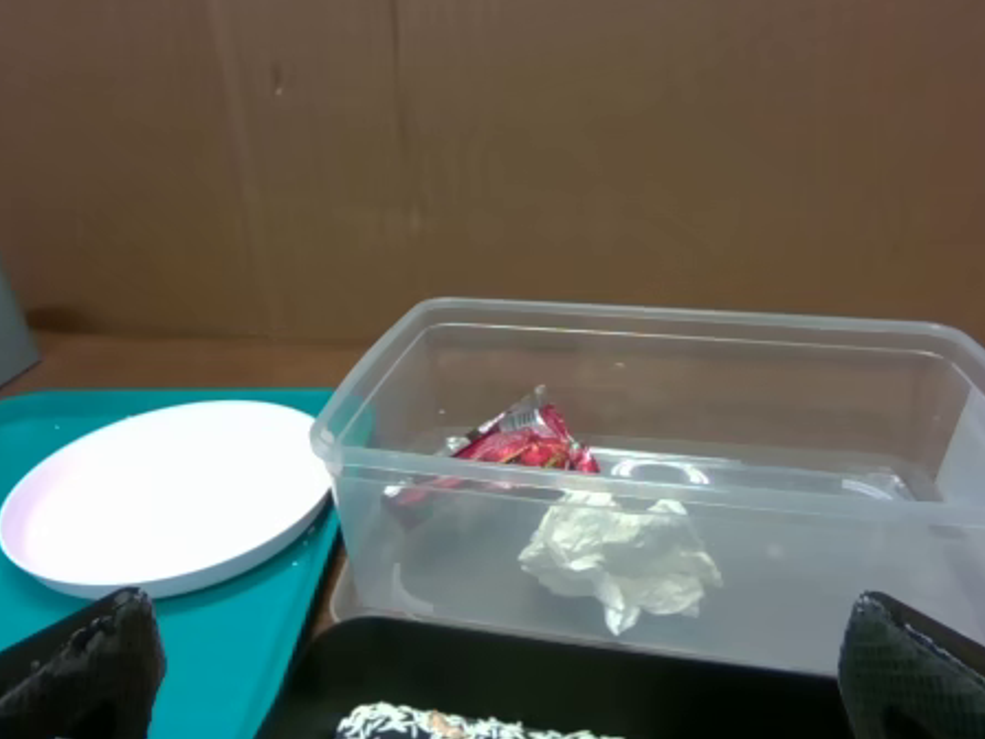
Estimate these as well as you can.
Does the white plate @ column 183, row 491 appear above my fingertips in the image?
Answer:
Yes.
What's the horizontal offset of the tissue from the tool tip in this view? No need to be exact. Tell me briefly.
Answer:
Looks like 51 mm to the right.
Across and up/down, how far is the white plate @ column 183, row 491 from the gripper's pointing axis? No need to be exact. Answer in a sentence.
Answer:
Move 193 mm to the left and 178 mm down.
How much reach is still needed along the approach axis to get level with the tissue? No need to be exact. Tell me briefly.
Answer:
Roughly 165 mm ahead of the tips.
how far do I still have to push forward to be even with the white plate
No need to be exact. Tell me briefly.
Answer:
289 mm ahead.
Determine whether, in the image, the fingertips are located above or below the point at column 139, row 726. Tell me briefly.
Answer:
In the image, the fingertips are above the point at column 139, row 726.
